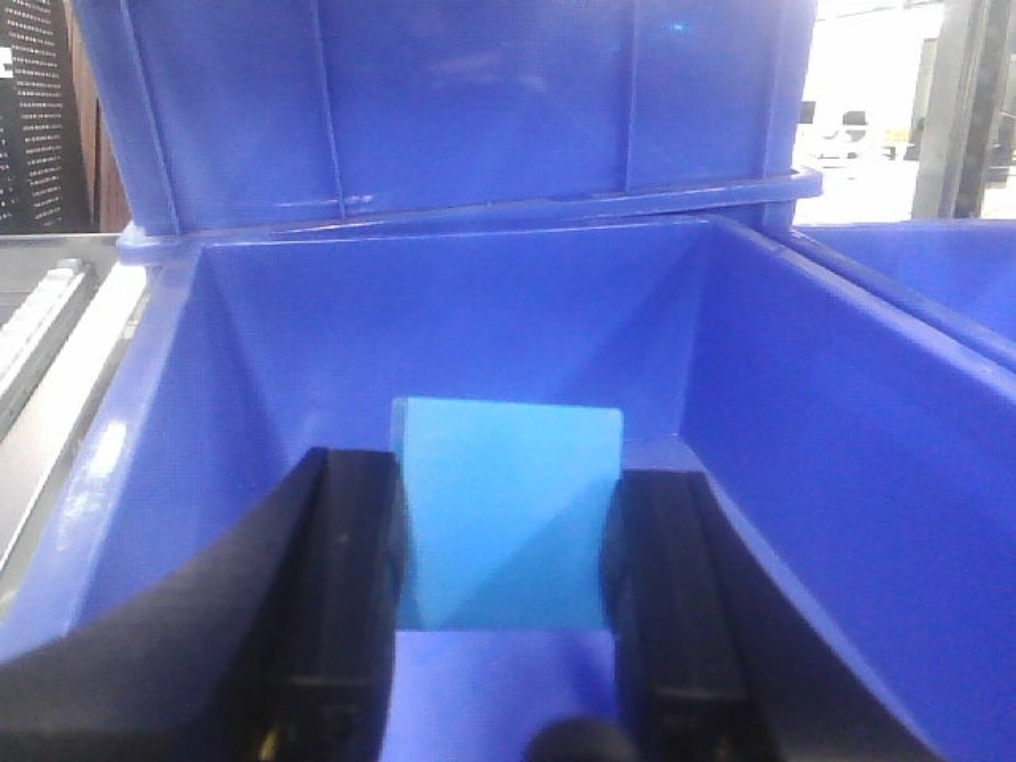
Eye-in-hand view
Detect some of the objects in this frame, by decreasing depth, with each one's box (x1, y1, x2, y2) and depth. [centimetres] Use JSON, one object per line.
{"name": "blue plastic bin", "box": [784, 221, 1016, 368], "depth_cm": 60.1}
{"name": "blue plastic bin", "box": [75, 0, 819, 237], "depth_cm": 44.0}
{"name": "blue plastic bin", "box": [0, 217, 1016, 762], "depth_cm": 38.4}

